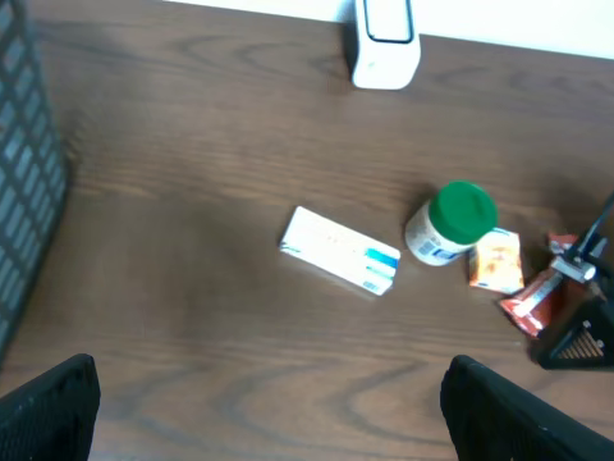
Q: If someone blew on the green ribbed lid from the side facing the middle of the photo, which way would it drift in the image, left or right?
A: right
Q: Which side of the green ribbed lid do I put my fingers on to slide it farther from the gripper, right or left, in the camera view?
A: left
